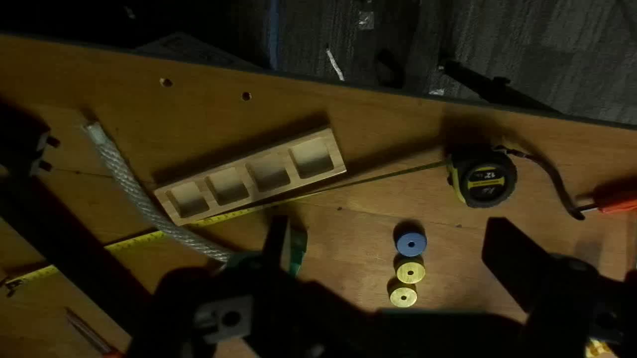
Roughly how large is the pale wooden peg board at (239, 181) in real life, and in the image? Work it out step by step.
True span ≈ 21.3 cm
Opposite edges: (164, 207), (338, 148)
Span in pixels = sqrt((338 - 164)^2 + (207 - 148)^2) = 184 px
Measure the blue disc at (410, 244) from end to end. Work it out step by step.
True span ≈ 3.6 cm
Opposite edges: (396, 244), (426, 244)
Span in pixels = 426 - 396 = 30 px
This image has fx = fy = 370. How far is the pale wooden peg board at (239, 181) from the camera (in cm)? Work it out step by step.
Distance = focal length * true span / span in pixels = 370 * 21.3 / 184 = 42.8 cm
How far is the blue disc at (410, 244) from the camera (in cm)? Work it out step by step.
Distance = focal length * true span / span in pixels = 370 * 3.6 / 30 = 44.4 cm
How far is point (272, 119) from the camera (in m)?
0.380
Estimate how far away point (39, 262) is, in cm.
47.9
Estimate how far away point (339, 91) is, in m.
0.363
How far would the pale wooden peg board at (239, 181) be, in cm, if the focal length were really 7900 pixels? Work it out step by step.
Distance = focal length * true span / span in pixels = 7900 * 21.3 / 184 = 914.5 cm
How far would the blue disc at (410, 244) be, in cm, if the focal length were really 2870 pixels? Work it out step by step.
Distance = focal length * true span / span in pixels = 2870 * 3.6 / 30 = 344.4 cm
